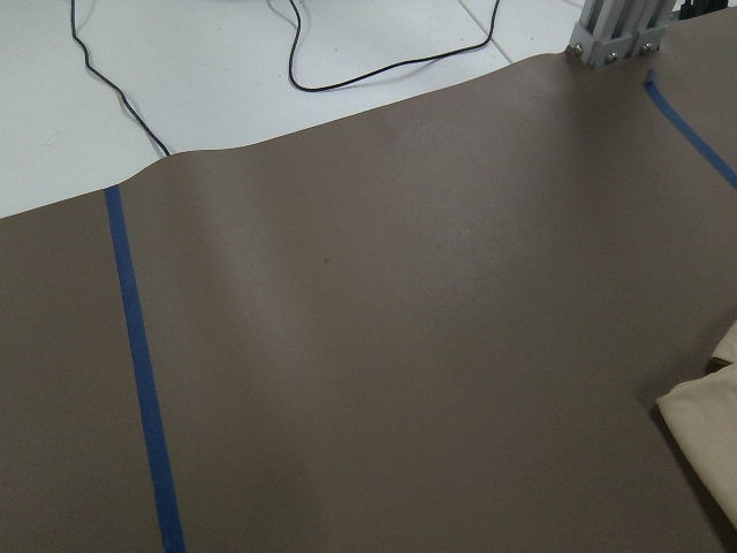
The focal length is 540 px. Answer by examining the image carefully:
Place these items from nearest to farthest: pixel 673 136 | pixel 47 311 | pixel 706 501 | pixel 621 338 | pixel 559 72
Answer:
pixel 706 501
pixel 621 338
pixel 47 311
pixel 673 136
pixel 559 72

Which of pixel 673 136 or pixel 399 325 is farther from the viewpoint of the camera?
pixel 673 136

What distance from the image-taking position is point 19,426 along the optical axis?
0.287 m

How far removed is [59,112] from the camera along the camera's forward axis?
22.49 inches

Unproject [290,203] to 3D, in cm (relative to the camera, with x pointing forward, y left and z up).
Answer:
(36.0, 5.3, 5.1)

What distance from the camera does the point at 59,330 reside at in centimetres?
31.6

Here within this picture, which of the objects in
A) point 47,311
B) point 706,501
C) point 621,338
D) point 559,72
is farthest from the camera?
point 559,72

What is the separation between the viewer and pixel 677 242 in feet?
1.097

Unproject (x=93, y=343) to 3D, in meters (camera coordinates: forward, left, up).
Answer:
(0.311, 0.160, -0.037)

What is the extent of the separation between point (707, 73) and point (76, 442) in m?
0.503

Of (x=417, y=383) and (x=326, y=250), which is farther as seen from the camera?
(x=326, y=250)

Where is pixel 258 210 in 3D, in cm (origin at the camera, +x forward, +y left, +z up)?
(35.8, 7.4, 4.6)

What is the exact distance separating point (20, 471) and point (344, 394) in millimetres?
171

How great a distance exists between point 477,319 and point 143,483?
198 mm

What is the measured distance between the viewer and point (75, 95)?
1.920 feet

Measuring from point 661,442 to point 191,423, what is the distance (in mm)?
243

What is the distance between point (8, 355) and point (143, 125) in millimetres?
323

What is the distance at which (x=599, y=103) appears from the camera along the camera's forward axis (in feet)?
1.313

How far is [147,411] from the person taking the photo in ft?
0.947

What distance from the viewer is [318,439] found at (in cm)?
27.8

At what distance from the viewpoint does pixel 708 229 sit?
33.8 cm

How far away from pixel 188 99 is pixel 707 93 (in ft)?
1.593

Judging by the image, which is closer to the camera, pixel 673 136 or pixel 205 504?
pixel 205 504
